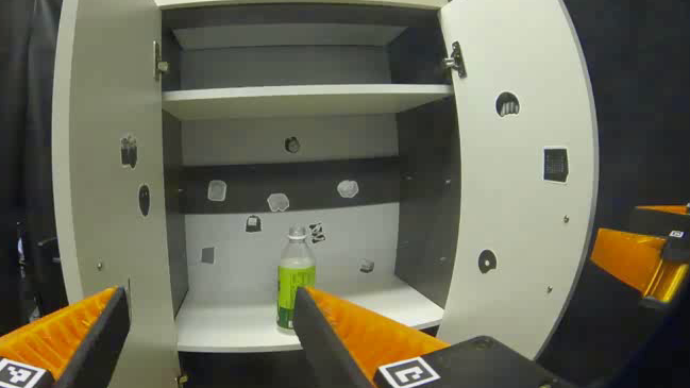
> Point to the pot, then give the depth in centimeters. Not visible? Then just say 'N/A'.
N/A
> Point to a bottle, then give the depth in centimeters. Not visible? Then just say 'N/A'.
(297, 276), 48.6 centimeters
